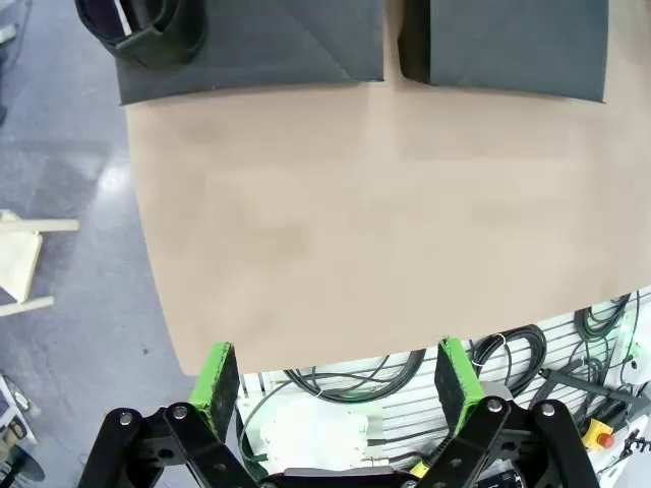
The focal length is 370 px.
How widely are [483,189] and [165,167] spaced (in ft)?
1.069

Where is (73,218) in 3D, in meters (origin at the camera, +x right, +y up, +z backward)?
(-0.937, 0.110, -1.146)

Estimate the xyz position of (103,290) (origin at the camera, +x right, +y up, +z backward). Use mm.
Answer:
(-855, -165, -1235)

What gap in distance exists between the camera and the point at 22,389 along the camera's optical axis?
133.2 cm

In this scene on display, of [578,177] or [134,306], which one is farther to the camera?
[134,306]

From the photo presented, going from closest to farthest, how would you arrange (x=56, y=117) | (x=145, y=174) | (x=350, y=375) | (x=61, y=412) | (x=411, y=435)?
(x=145, y=174)
(x=350, y=375)
(x=411, y=435)
(x=56, y=117)
(x=61, y=412)

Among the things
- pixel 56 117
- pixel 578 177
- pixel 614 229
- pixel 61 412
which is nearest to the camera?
pixel 578 177

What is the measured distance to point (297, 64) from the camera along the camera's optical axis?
0.254 meters

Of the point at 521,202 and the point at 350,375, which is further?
the point at 350,375

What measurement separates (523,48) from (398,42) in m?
0.120

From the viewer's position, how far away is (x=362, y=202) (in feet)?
1.168

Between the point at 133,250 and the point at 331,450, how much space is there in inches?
41.04

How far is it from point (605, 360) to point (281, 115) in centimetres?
88.1

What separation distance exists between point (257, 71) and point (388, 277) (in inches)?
9.41

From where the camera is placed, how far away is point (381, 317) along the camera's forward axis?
395 millimetres

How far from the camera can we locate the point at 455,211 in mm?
368

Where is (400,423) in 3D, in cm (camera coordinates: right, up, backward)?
(14.2, -33.1, -62.6)

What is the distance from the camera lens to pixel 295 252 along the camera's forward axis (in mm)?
364

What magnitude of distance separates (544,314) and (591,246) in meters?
0.114

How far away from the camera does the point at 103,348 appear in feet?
4.277

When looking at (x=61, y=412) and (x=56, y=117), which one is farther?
(x=61, y=412)

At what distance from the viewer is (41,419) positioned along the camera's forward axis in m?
1.393

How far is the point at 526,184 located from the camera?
367mm
